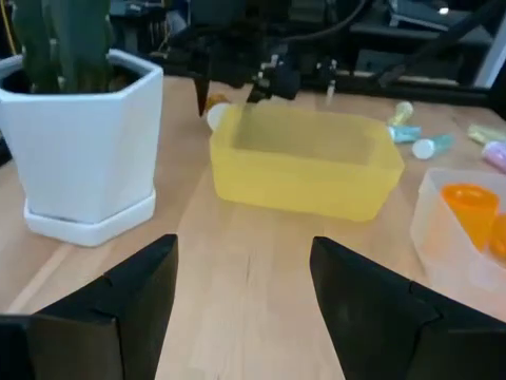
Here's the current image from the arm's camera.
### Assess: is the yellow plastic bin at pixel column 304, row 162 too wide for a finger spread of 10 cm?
yes

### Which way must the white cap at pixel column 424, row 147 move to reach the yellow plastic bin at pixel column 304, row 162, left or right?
left

